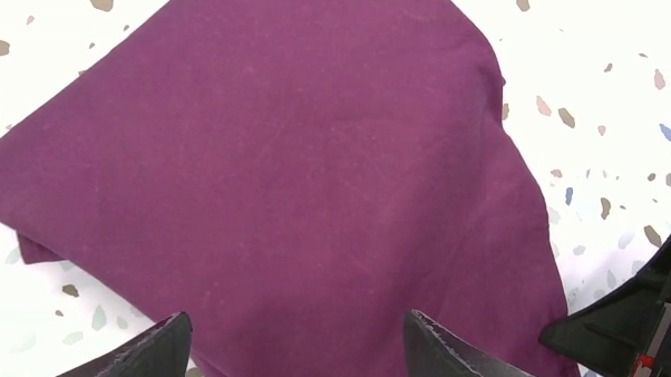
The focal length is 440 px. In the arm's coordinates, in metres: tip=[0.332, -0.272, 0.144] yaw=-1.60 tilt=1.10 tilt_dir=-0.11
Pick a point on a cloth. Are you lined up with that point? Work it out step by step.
Cloth: pixel (281, 176)
Where the gripper would land if lowered vertically: (278, 330)
Error right in the picture ≈ -0.001 m
Error up in the picture ≈ 0.081 m
Picture right, in the arm's axes = (cos(yaw), sin(yaw)) = (cos(-1.60), sin(-1.60)) = (-0.029, -1.000)
Picture up, in the arm's axes = (-sin(yaw), cos(yaw)) = (1.000, -0.029)
Move = error right × picture right + error up × picture up = -0.001 × (-0.029, -1.000) + 0.081 × (1.000, -0.029) = (0.081, -0.001) m
New position = tip + move = (0.332, -0.272) + (0.081, -0.001) = (0.413, -0.273) m
Distance to move = √(0.081² + (-0.001)²) = 0.081 m
Lined up (within 0.02 m)? 0.081 ≥ 0.02, so no
